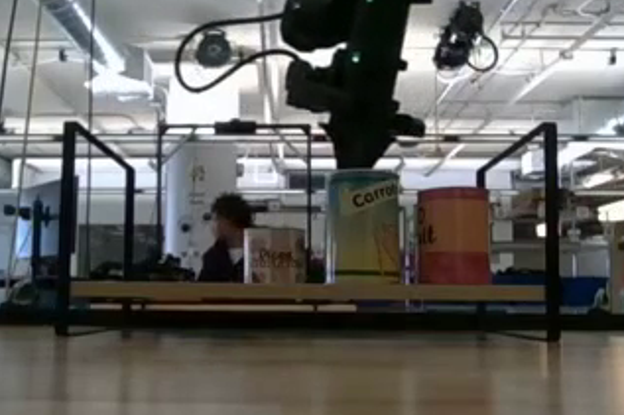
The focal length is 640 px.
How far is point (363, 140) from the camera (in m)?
0.627
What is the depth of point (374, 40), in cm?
62.4
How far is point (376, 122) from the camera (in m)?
0.668
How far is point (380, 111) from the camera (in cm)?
66.4
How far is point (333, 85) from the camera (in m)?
0.575
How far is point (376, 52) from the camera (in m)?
0.621
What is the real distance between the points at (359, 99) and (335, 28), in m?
0.092
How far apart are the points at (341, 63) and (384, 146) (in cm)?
9.5
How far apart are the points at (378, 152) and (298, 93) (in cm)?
11.6
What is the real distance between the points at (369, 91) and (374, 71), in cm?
2.0
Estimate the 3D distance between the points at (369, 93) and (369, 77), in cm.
1.6
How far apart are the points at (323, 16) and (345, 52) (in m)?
0.046
